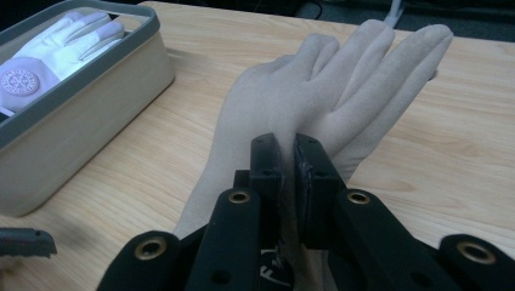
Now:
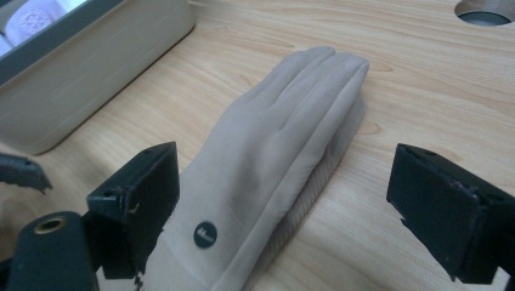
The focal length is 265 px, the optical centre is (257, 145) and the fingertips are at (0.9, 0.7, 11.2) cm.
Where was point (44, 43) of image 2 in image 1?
[44, 106]
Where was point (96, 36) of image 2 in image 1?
[91, 95]
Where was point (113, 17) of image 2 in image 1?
[107, 77]
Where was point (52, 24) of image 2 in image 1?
[54, 88]
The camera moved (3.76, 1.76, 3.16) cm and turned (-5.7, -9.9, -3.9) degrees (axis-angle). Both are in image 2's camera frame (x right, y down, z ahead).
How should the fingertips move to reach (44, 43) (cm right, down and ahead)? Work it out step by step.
Same point in image 1: (44, 106)
Lens distortion: small
Corrected for the turn = (44, 106) rotated by (5.7, 9.9, 3.9) degrees = (111, 73)
Parallax in x = 111 - 44 = 67 px
Pixels from centre = 111 - 257 = -146 px
Depth = (focal length * move right - pixels from centre * move ahead) / parallax = (265 * 3.76 - (-146) * 3.16) / 67 = (996.4 - (-461.36)) / 67 = 1457.76 / 67 = 21.8 cm
Right of the camera ~ -17.7 cm
Down from the camera ~ -8.5 cm
From the fingertips = (right, down, depth) - fingertips = (-17.7, -8.5, 21.8) - (0.9, 0.7, 11.2) = (-18.6, -9.2, 10.6) cm
Between the fingers? no
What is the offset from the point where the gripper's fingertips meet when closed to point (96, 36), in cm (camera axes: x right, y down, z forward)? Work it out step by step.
Same point in image 1: (91, 95)
Lens distortion: small
Corrected for the turn = (91, 95) rotated by (5.7, 9.9, 3.9) degrees = (150, 63)
Parallax in x = 150 - 96 = 54 px
Pixels from centre = 150 - 257 = -107 px
Depth = (focal length * move right - pixels from centre * move ahead) / parallax = (265 * 3.76 - (-107) * 3.16) / 54 = (996.4 - (-338.12)) / 54 = 1334.52 / 54 = 24.7 cm
Right of the camera ~ -15.2 cm
Down from the camera ~ -10.2 cm
From the fingertips = (right, down, depth) - fingertips = (-15.2, -10.2, 24.7) - (0.9, 0.7, 11.2) = (-16.1, -10.9, 13.5) cm
Between the fingers? no
